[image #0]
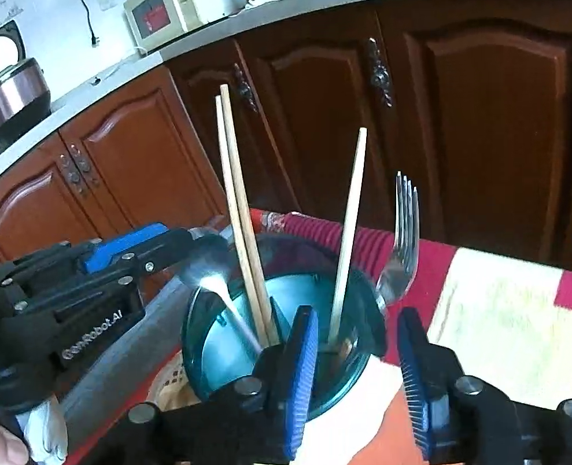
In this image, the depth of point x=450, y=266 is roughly 0.275 m.
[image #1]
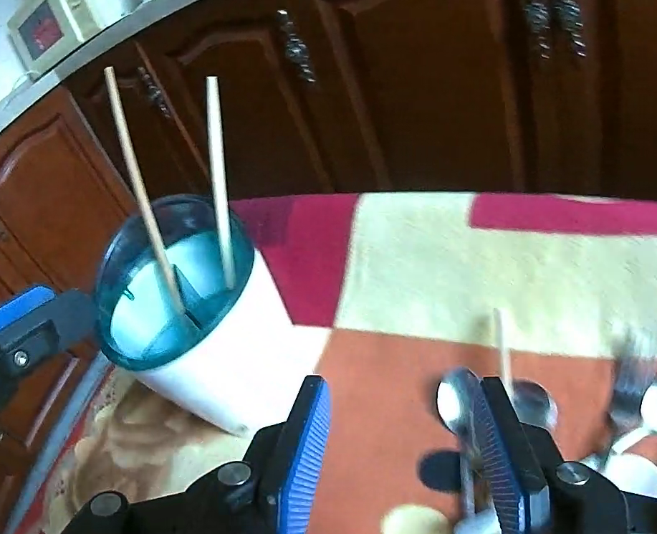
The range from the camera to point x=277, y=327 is 0.276 m.
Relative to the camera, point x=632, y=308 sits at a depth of 0.239 m.
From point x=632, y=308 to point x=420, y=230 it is 0.164 m.
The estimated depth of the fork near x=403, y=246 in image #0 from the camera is 0.145 m.
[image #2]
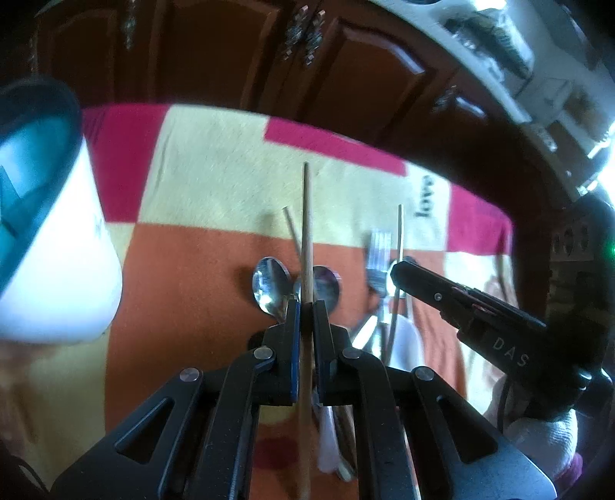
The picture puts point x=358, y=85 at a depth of 0.486 m.
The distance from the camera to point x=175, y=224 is 0.172 m.
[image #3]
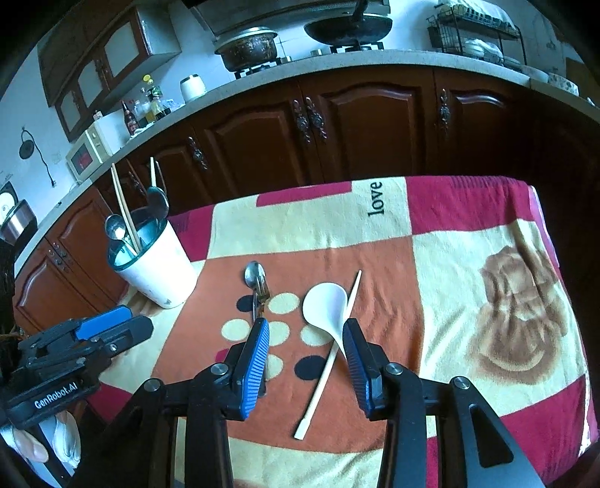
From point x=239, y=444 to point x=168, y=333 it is 0.203 m.
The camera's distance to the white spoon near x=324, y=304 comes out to 0.264 m.
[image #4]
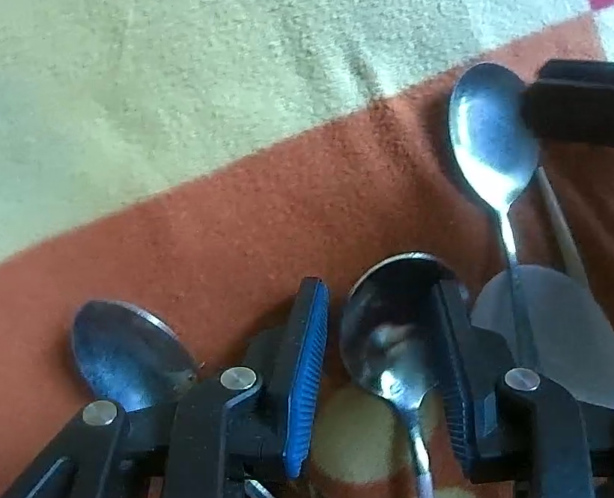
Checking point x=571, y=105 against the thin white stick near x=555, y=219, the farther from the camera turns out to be the thin white stick near x=555, y=219.
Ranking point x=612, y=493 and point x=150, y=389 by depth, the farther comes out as point x=150, y=389.
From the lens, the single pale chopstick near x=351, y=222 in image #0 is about 0.191 m away.
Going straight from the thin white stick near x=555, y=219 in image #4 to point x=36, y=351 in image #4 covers 0.177 m.
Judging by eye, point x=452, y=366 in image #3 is 0.176 m from the camera.
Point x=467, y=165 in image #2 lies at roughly 0.717 m from the camera.
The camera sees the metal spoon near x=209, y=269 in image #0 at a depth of 0.228 m.
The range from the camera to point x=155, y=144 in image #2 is 0.159 m.
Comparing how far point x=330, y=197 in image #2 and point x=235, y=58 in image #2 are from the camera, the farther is point x=235, y=58 in image #2.
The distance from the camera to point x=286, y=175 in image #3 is 0.762 m.
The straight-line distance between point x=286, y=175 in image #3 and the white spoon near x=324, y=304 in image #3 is 0.621 m.
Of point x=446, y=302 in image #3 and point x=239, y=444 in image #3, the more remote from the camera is point x=446, y=302 in image #3.
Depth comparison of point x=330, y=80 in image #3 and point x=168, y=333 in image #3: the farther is point x=330, y=80 in image #3.
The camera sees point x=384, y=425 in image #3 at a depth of 0.163 m.
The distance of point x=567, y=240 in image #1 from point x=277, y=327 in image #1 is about 0.202 m.
